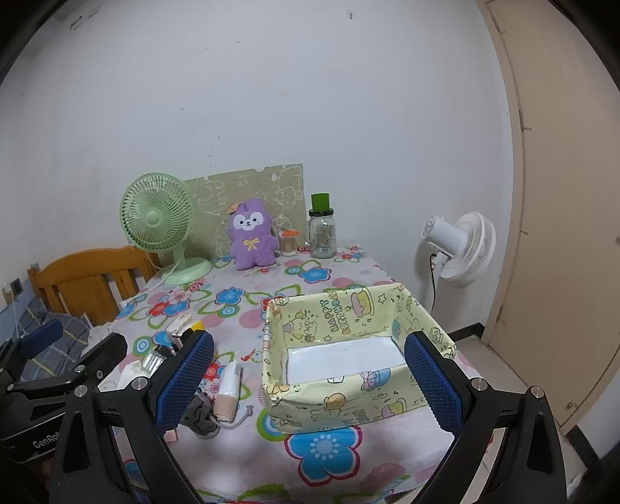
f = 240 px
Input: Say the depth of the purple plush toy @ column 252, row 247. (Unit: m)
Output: 0.667 m.
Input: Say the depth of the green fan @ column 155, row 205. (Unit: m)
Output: 0.497 m.
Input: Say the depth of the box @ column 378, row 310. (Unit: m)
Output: 0.338 m.
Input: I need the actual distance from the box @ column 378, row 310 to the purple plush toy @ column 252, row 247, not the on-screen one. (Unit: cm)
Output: 43.6 cm.
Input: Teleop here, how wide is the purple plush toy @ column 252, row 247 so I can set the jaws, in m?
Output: 0.126 m.
